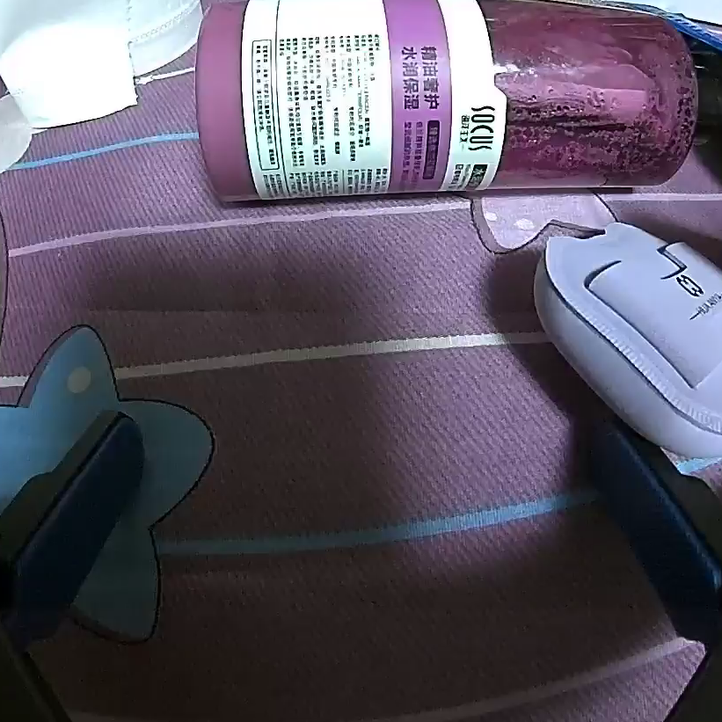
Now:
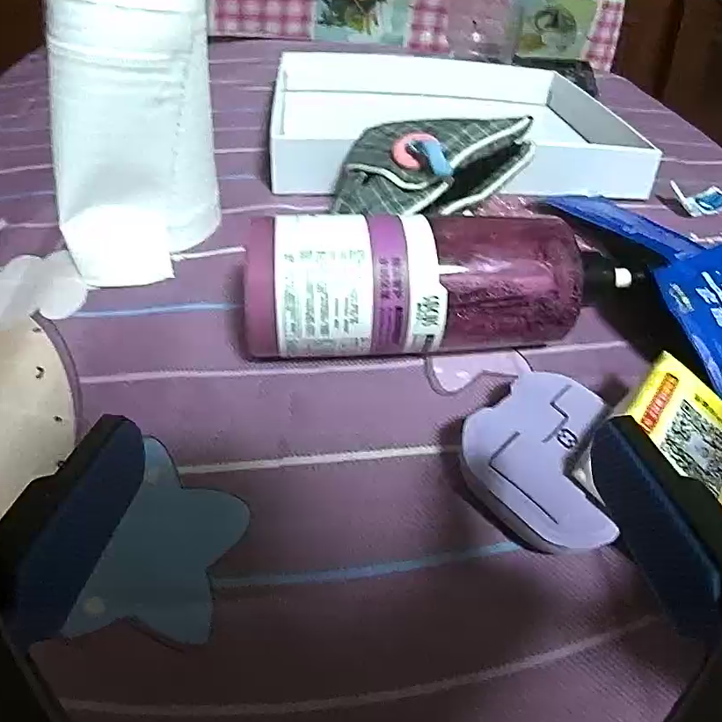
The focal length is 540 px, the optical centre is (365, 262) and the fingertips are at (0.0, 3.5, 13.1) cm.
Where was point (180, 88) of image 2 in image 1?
out of view
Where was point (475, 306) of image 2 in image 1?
[547, 124]
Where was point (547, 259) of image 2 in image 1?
[648, 67]
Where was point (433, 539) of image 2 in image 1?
[474, 481]
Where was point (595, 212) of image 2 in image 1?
[687, 26]
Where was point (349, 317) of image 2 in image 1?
[357, 138]
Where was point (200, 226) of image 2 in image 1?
[173, 39]
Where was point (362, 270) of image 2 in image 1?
[376, 66]
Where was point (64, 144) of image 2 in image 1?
out of view
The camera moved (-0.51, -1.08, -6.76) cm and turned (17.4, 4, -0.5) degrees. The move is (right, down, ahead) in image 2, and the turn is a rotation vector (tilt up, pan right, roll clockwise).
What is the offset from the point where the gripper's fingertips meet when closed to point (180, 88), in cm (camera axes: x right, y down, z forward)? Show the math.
Same point in image 1: out of view, so can't triangulate
Depth by eye ≈ 23.3 cm
Right of the camera ≈ -8.6 cm
Down from the camera ≈ -8.2 cm
From the fingertips = (right, down, depth) - fingertips = (-8.6, -8.2, 23.3) - (0.0, 3.5, 13.1) = (-8.6, -11.7, 10.2) cm
Would the fingertips close on that exact spot? no
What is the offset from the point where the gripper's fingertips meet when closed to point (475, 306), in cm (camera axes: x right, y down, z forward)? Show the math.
Same point in image 1: (547, 124)
Lens distortion: too large to triangulate
Depth by eye ≈ 20.1 cm
Right of the camera = (x - centre x) * depth / focal length = (475 - 365) * 20.1 / 540 = 4.1 cm
Down from the camera = (y - centre y) * depth / focal length = (306 - 262) * 20.1 / 540 = 1.6 cm
From the fingertips = (right, down, depth) - fingertips = (4.1, 1.6, 20.1) - (0.0, 3.5, 13.1) = (4.1, -1.9, 7.0) cm
Would the fingertips close on that exact spot? no
